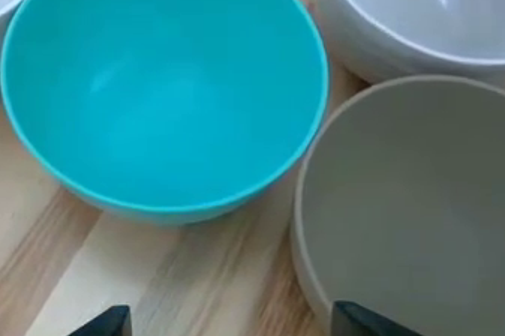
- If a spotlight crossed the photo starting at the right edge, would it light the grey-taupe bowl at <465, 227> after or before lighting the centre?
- Before
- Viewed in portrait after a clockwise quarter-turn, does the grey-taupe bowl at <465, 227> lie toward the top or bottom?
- Bottom
